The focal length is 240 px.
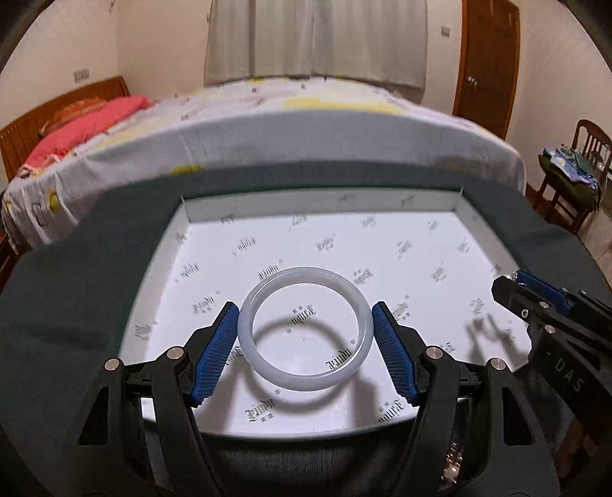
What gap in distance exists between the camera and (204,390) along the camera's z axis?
0.06 meters

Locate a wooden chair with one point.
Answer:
(573, 192)

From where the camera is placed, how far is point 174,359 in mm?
67

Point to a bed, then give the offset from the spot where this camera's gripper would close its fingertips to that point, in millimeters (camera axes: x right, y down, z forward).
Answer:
(268, 126), offset (-68, -252, 252)

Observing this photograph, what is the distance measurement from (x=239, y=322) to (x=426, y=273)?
0.521 ft

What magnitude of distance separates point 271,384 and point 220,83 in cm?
187.5

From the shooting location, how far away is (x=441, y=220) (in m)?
0.24

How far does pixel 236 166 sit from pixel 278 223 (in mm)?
221

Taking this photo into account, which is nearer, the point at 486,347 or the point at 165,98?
the point at 486,347

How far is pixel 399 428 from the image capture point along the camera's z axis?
100 mm

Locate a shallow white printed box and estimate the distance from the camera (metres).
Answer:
[321, 203], 0.240 metres

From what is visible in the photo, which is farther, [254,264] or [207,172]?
[207,172]

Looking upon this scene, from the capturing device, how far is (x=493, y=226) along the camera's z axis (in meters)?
0.19

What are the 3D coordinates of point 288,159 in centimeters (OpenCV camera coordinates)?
(-3.2, -16.0, 40.8)

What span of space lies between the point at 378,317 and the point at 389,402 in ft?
0.21

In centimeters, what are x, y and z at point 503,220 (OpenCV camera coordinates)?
(29.7, -4.0, 26.1)

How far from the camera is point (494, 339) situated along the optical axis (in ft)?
0.44

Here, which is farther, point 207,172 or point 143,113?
point 143,113

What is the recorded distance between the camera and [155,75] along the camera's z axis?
1226 mm

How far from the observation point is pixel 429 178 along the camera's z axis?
0.36 m

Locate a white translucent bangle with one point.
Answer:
[305,328]
